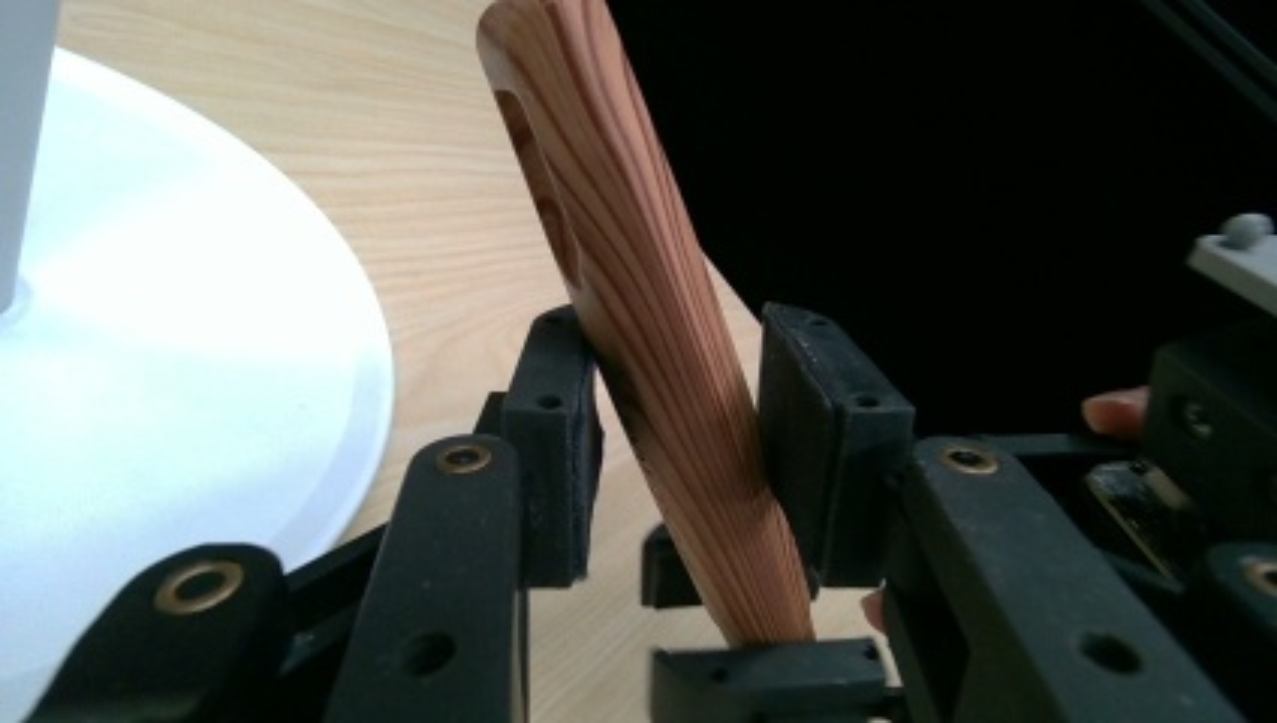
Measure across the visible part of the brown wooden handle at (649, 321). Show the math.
True size ≈ 1.9 cm
Edges: (590, 343), (714, 297)
Apparent size = sqrt((714 - 590)^2 + (343 - 297)^2) = 132 px
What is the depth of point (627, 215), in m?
0.09
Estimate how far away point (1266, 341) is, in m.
0.11
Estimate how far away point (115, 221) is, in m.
0.19
